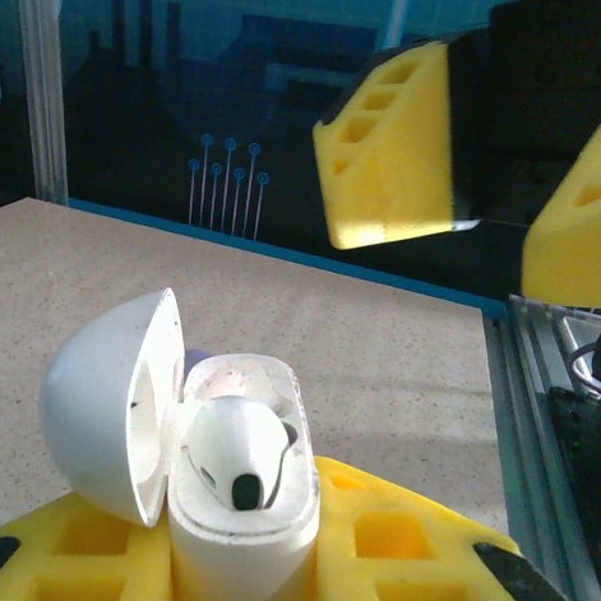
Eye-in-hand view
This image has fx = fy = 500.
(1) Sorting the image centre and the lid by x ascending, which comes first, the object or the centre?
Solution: the object
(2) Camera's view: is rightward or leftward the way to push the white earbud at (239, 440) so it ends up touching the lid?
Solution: leftward
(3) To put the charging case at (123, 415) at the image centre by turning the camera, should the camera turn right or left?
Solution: left
